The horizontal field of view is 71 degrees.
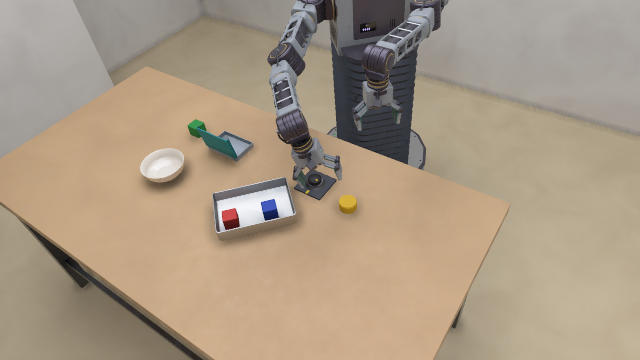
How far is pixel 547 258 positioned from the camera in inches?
86.16

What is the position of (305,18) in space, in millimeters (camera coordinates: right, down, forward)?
(-54, -597, 1656)

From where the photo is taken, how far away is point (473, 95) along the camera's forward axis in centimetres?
313.6

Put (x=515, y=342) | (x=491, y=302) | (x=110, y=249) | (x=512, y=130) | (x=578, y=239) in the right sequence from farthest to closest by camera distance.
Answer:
(x=512, y=130), (x=578, y=239), (x=491, y=302), (x=515, y=342), (x=110, y=249)

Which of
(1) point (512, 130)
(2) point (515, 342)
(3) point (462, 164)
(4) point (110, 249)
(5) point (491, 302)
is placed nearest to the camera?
(4) point (110, 249)

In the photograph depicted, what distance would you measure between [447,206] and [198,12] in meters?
3.638

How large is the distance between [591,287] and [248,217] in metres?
1.639

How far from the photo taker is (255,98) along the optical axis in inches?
130.55

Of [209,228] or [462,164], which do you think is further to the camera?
[462,164]

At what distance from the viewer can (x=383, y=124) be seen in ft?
6.654

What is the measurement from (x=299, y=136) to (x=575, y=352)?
1526 mm

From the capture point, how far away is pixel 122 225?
4.970 feet

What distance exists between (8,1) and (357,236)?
2.415 metres

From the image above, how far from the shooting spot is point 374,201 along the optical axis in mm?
1502

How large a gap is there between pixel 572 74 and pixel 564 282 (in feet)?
4.401

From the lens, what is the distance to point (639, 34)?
2.389 m

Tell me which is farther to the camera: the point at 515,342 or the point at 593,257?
the point at 593,257

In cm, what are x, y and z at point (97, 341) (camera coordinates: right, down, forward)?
(-102.8, 74.6, 206.9)

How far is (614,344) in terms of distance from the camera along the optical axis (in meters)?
1.878

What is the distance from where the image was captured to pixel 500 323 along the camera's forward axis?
198.0 centimetres

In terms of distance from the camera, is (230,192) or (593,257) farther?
(593,257)

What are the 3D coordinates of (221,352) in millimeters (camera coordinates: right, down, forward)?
(-259, 454, 1180)

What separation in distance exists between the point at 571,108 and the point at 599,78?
260 mm
